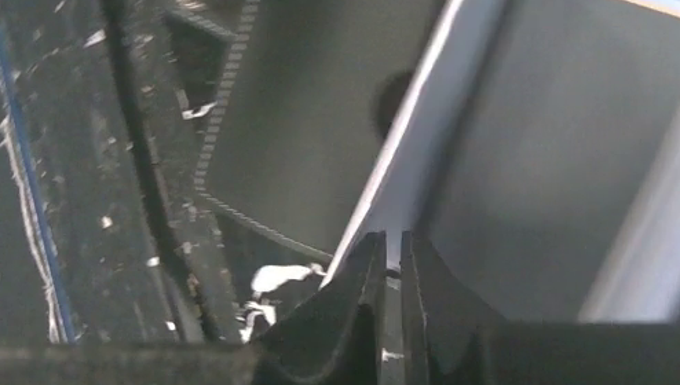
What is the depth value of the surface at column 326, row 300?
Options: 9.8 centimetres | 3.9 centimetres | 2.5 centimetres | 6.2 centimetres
9.8 centimetres
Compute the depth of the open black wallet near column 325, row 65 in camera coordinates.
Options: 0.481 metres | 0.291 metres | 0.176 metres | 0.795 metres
0.176 metres
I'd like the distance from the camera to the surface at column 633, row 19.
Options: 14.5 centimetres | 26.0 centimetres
14.5 centimetres
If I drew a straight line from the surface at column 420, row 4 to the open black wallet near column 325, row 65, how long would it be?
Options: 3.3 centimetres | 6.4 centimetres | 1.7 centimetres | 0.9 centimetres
3.3 centimetres
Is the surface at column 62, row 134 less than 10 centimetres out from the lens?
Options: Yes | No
No
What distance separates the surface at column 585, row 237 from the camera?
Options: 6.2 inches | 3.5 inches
6.2 inches
